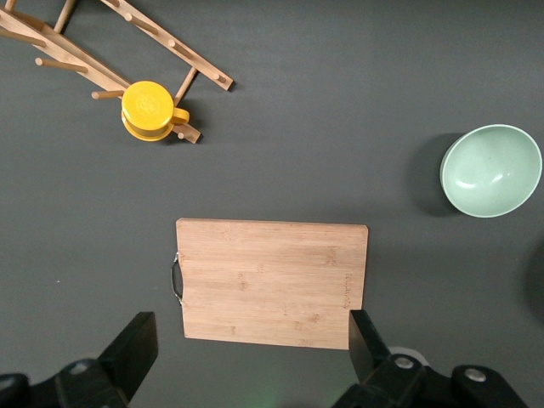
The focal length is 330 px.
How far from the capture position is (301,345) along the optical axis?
2.027 feet

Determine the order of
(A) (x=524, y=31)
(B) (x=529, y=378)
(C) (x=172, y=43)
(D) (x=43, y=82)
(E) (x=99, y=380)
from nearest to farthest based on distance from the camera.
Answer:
(E) (x=99, y=380)
(C) (x=172, y=43)
(A) (x=524, y=31)
(D) (x=43, y=82)
(B) (x=529, y=378)

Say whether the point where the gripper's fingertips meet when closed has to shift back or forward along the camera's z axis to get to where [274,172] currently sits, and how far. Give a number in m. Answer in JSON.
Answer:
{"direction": "forward", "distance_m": 0.392}

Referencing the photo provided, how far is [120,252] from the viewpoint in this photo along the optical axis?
620 mm

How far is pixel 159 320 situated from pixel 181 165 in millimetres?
313

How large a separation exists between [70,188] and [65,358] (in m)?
0.38

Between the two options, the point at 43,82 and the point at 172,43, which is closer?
the point at 172,43

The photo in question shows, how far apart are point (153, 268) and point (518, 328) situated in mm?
670

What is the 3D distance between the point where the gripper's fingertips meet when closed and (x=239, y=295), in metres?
0.45

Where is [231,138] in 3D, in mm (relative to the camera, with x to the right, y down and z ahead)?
(-71, -116, 549)

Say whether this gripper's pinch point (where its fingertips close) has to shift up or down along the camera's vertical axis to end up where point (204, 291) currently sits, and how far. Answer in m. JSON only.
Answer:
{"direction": "down", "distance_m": 0.092}

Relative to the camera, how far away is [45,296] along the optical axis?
0.66 meters

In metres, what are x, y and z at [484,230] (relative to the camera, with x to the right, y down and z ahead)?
(0.349, 0.039, 0.545)

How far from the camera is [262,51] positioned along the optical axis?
0.51m

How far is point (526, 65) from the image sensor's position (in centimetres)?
48.2

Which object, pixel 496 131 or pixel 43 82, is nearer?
pixel 496 131

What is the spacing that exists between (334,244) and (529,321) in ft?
1.22

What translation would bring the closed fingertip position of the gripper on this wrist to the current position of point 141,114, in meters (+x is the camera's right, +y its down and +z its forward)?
(-0.168, -0.188, 0.277)

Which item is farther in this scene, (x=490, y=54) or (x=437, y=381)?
(x=490, y=54)

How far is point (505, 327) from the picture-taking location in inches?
22.89

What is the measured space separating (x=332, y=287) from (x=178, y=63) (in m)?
0.46

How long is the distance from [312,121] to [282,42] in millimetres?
128

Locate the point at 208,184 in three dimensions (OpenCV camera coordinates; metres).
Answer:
(-0.114, -0.039, 0.572)

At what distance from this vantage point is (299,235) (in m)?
0.56

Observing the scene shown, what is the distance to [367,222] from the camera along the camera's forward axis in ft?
1.84

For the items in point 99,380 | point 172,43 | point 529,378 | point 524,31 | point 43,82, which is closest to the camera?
point 99,380

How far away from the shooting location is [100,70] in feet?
1.66
